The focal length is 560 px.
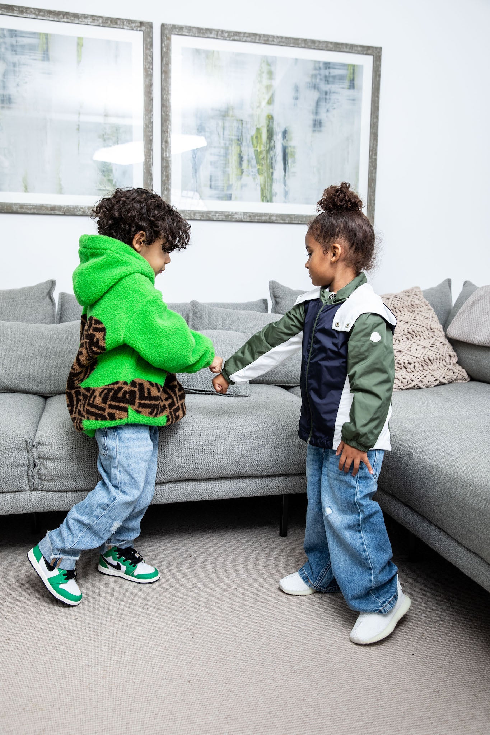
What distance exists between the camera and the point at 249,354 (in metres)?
1.65

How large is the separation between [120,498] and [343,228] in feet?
3.00

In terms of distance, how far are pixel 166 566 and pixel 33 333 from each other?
1.00 metres

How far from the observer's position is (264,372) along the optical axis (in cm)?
166

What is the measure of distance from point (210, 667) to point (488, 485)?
0.76m

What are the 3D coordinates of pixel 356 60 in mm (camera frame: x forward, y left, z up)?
(2828, -563, 1548)

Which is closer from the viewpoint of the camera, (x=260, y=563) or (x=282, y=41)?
(x=260, y=563)

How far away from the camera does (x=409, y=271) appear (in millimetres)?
3082

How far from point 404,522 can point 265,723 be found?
2.33 ft

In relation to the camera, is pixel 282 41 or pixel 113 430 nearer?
pixel 113 430

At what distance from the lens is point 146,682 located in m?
1.23

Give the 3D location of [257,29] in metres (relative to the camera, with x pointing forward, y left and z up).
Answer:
(2.71, -0.06, 1.64)

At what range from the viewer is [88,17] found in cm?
250

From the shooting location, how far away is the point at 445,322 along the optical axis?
8.73 feet

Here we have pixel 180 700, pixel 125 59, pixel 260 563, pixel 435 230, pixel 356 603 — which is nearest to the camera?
pixel 180 700

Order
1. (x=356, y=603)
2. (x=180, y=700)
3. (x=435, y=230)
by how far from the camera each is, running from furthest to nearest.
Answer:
1. (x=435, y=230)
2. (x=356, y=603)
3. (x=180, y=700)

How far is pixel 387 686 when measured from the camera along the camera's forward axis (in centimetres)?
123

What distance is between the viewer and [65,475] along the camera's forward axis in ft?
5.51

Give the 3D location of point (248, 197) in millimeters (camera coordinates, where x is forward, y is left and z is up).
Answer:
(2797, -20, 849)

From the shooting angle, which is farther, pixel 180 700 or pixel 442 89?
pixel 442 89

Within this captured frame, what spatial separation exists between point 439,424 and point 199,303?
3.85ft

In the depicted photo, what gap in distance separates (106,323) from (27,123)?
1.58 m

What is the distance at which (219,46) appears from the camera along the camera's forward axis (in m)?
2.67
